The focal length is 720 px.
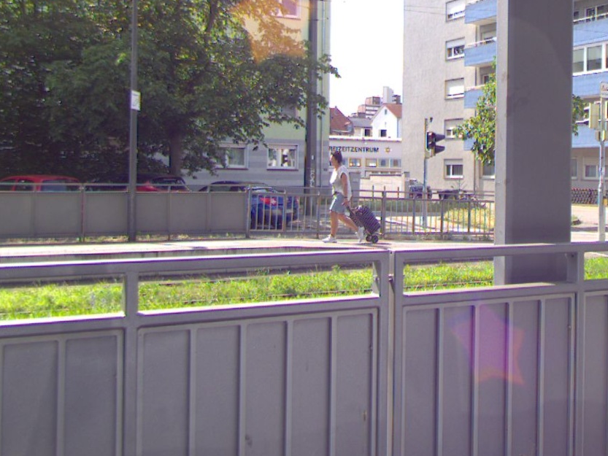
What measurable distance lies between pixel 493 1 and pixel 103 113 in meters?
20.3

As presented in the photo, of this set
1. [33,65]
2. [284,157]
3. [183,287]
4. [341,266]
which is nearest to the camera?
[183,287]

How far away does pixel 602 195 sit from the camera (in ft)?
118

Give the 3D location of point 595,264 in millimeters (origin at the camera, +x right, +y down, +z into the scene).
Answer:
(4417, 555, 10500)

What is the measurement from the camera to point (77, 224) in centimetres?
1281

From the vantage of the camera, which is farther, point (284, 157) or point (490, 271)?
point (284, 157)

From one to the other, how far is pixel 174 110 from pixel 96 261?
13.8 meters

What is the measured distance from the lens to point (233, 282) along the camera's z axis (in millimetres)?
9627

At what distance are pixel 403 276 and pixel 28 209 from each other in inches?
256

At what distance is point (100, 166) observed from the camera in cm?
2493

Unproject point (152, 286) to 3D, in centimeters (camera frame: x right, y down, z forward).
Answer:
(-183, 68, 934)

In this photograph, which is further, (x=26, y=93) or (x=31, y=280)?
(x=26, y=93)

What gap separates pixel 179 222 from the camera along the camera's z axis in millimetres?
13480

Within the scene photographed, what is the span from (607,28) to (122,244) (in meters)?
31.7

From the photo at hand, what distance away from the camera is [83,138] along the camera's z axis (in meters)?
26.4

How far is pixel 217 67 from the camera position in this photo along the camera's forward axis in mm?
22691

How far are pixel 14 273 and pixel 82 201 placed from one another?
2.81m

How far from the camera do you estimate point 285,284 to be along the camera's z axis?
948 centimetres

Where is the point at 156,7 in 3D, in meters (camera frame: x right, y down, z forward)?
(-4.65, -6.81, 23.45)

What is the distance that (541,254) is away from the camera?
12.6m

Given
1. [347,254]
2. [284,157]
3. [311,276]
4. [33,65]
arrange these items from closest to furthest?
[311,276], [347,254], [33,65], [284,157]

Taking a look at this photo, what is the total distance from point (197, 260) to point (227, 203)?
2.78 meters
